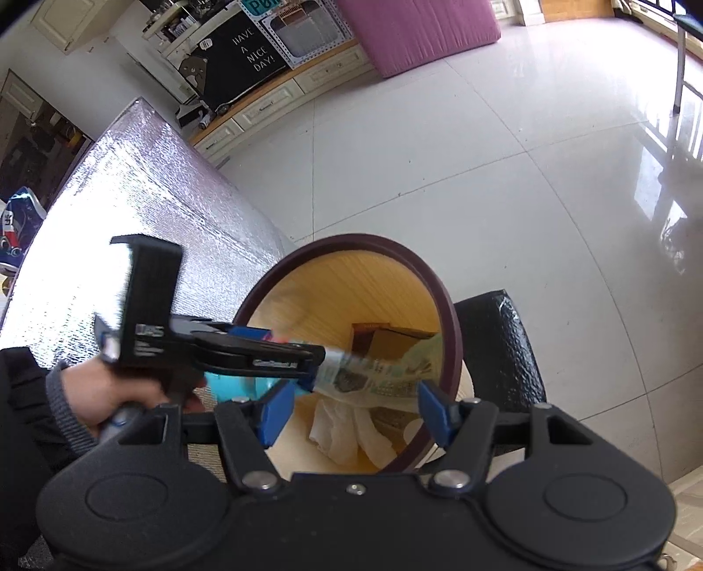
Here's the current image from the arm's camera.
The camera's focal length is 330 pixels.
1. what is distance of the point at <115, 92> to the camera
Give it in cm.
Maybe 134.8 centimetres.
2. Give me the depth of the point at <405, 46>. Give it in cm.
I'd say 123.6 centimetres.
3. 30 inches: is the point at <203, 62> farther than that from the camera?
Yep
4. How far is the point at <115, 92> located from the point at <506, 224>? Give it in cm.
238.4 centimetres
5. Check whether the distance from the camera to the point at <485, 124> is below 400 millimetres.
Nope
